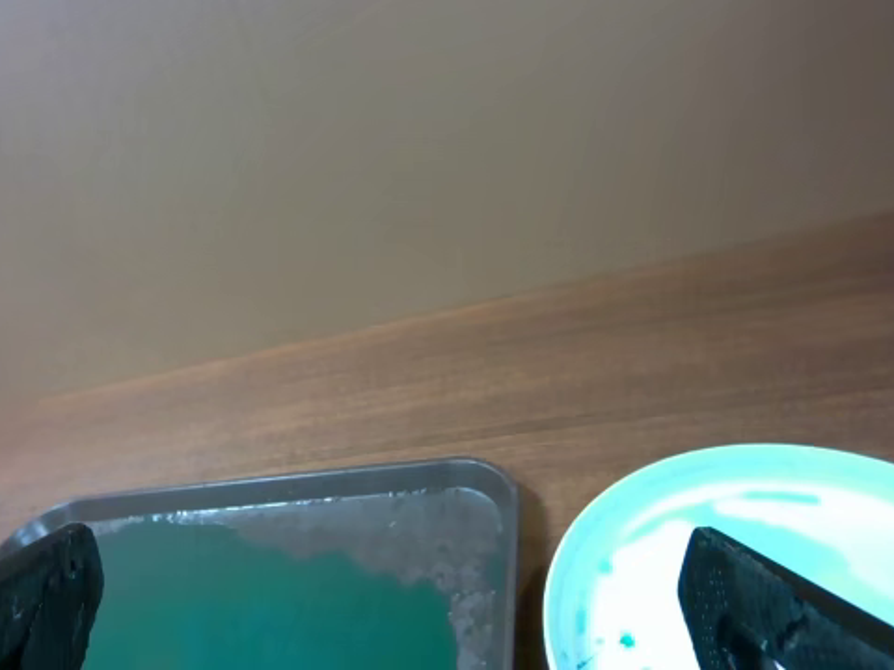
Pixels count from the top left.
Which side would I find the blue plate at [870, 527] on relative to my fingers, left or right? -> Right.
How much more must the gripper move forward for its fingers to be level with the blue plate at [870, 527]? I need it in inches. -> 5.2 in.
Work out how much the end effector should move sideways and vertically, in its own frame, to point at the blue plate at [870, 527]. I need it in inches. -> Right 8.2 in and down 4.5 in.
